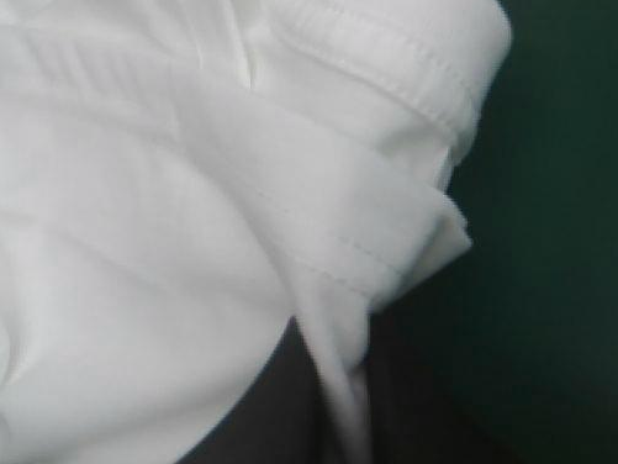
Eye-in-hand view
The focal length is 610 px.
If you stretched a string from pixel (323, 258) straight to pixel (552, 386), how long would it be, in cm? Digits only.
5.6
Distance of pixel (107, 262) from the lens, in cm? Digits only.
15.2
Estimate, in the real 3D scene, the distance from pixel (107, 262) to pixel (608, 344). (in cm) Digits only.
11.4
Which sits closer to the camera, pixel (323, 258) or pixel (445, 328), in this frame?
pixel (323, 258)
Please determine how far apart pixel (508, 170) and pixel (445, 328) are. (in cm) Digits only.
3.9
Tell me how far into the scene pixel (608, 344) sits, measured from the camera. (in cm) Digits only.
12.0
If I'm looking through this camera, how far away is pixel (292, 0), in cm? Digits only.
12.6
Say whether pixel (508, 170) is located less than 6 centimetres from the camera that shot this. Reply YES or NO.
NO.
